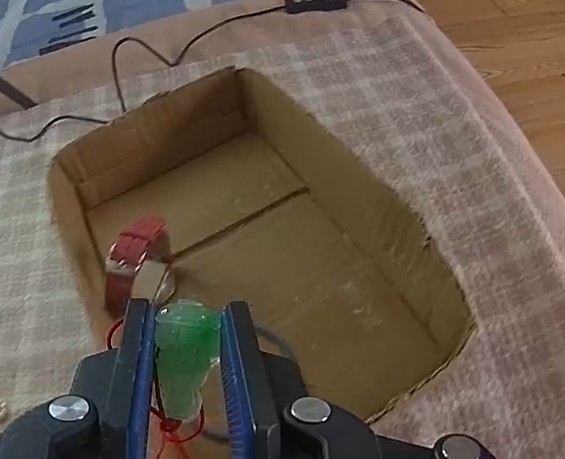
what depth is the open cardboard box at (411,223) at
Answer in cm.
27.5 centimeters
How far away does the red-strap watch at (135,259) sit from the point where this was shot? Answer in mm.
275 millimeters
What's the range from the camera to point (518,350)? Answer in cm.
28.2 centimeters
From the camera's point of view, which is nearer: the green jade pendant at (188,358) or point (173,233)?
the green jade pendant at (188,358)
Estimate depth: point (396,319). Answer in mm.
295 millimeters
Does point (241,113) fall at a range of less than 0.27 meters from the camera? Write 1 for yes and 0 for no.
0
